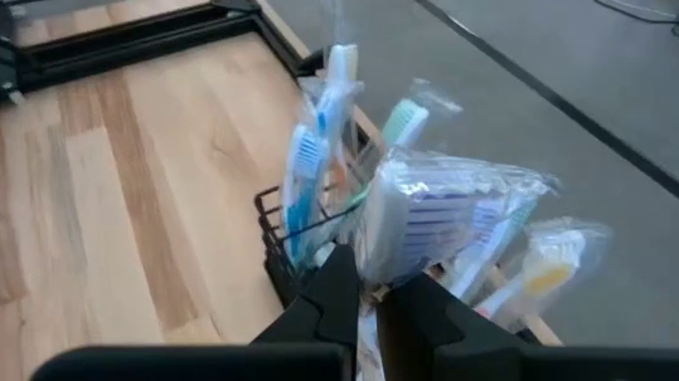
Which is farther out, the point at (596, 32) or the point at (39, 258)?
point at (596, 32)
Need to know if the point at (348, 28) is further from the camera than the point at (379, 225). Yes or no?
yes
The point at (316, 5) to the point at (379, 225), how far? (Unit: centimetres) Digits only.
250.1
